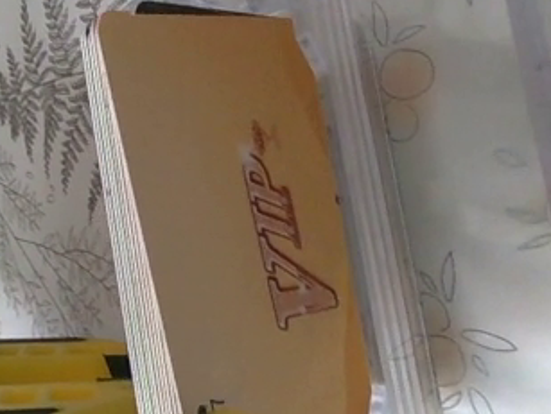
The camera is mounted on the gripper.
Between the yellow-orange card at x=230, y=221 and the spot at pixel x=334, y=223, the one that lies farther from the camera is the spot at pixel x=334, y=223.
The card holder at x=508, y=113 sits 141 mm from the camera.
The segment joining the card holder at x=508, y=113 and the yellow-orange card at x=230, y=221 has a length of 59 mm.
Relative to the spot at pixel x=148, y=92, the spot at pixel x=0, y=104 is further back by 156 mm.
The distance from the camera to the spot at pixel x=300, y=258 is 135 mm.
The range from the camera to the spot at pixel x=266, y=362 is 123 mm.
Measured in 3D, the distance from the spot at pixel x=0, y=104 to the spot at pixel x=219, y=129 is 179 mm.
